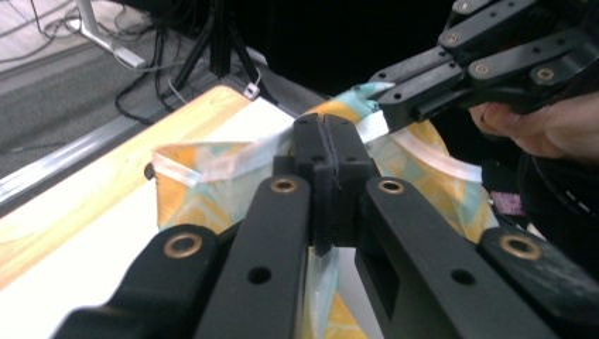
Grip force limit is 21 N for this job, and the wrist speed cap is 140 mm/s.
Range to the spot at pixel (x=27, y=222), in millimeters? No need to be exact.
About 402 millimetres.

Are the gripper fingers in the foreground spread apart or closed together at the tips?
Closed together at the tips

Camera-to-point at (x=85, y=191) range, in millimeters? No need to be exact.
About 445 millimetres.

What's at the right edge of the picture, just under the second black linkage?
A person's hand

What depth does the camera see the spot at pixel (x=113, y=250) at, in millimeters? No need to be exact.
About 382 millimetres.

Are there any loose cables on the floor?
Yes, near the top left

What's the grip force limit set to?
21 N

the depth at the spot at pixel (x=57, y=71), in millimeters? No need to be exact.
About 1417 millimetres.

